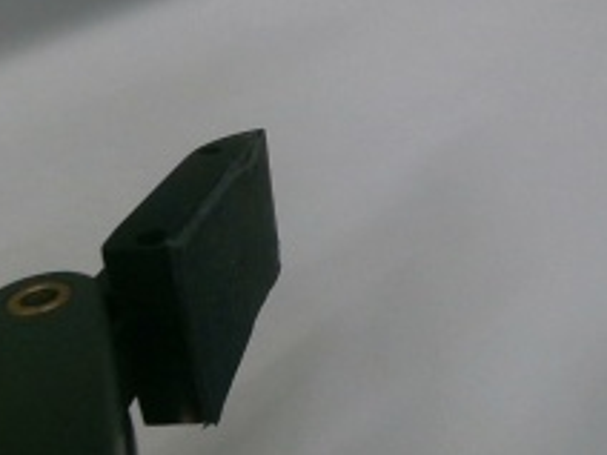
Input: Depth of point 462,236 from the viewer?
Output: around 6.6in
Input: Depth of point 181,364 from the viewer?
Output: around 3.2in
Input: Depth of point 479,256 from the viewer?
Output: around 6.5in
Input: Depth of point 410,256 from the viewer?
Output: around 6.4in
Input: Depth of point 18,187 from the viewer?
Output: around 6.5in
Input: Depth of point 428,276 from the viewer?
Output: around 6.3in
